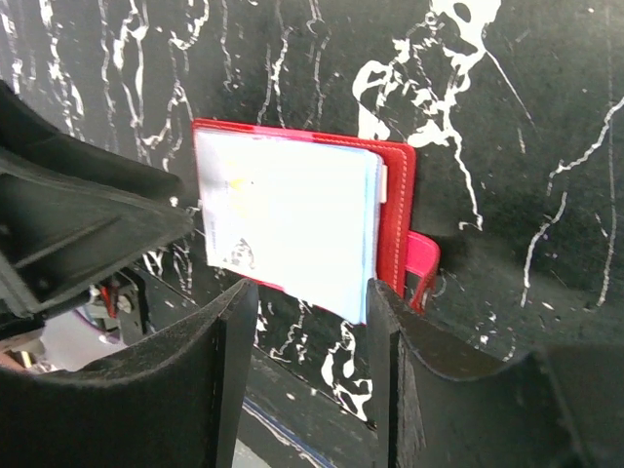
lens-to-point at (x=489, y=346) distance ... 20.0 cm
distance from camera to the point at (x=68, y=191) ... 19.8 cm
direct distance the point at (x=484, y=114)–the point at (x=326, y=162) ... 7.8 cm
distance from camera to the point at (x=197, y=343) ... 8.8 cm
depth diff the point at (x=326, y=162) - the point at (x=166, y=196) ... -7.6 cm
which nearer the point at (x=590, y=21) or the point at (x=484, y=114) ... the point at (x=590, y=21)
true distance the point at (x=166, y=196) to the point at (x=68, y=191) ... 9.3 cm
